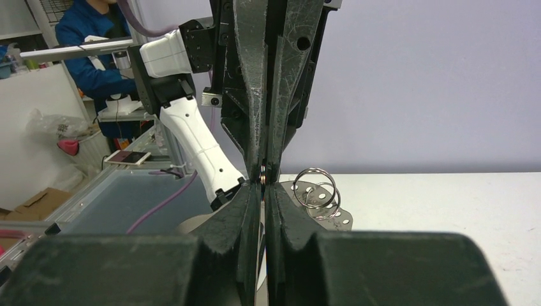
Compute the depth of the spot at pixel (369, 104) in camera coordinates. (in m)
From the lens, the spot at pixel (369, 104) is about 0.7 meters away.
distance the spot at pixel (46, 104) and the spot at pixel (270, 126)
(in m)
Taking depth into account, the spot at pixel (46, 104) and the spot at pixel (270, 126) are 2.8 meters apart.
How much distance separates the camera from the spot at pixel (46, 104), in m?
From the look of it, the spot at pixel (46, 104) is 2.3 meters from the camera.
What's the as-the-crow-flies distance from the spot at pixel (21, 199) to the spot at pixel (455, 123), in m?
The estimated distance from the spot at pixel (455, 123) to the spot at pixel (21, 199) is 2.7 meters.
